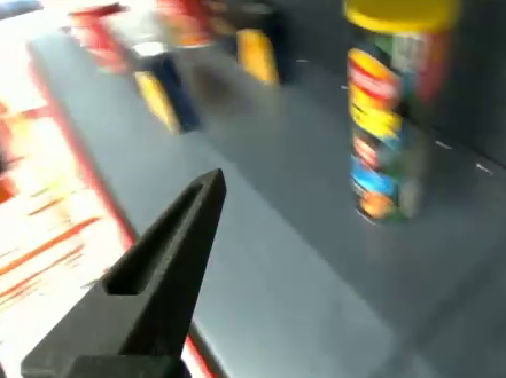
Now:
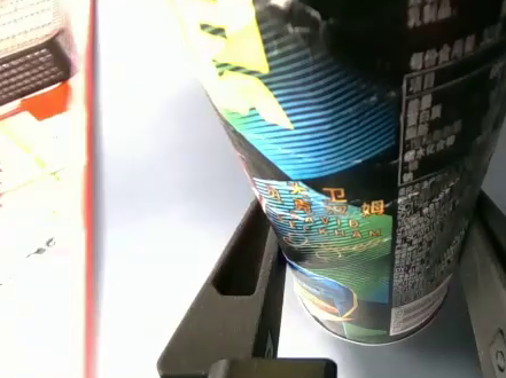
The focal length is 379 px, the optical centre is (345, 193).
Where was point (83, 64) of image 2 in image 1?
[69, 154]
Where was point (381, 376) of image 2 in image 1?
[361, 282]
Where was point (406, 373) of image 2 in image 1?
[373, 277]
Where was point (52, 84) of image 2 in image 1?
out of view
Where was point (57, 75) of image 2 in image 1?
out of view
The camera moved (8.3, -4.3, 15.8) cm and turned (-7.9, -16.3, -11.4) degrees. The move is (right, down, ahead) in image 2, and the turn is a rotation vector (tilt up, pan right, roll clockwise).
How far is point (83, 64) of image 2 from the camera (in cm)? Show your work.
Match in image 1: (69, 154)
Lens distortion: small
Corrected for the turn = (69, 154) rotated by (7.9, 16.3, 11.4) degrees = (219, 71)
Parallax in x = 219 − 83 = 136 px
Pixels from centre = 219 − 345 = -126 px
Depth = (focal length × move right − pixels from centre × move ahead) / parallax = (379 × 8.3 − (-126) × 15.8) / 136 = (3145.7 − (-1990.8)) / 136 = 5136.5 / 136 = 37.8 cm
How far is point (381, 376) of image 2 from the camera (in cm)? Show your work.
Match in image 1: (361, 282)
Lens distortion: small
Corrected for the turn = (361, 282) rotated by (7.9, 16.3, 11.4) degrees = (457, 244)
Parallax in y = 244 − 376 = -132 px
Pixels from centre = 244 − 193 = 51 px
Depth = (focal length × move down − pixels from centre × move ahead) / parallax = (379 × (-4.3) − 51 × 15.8) / (-132) = (-1629.7 − 805.8) / (-132) = -2435.5 / (-132) = 18.5 cm
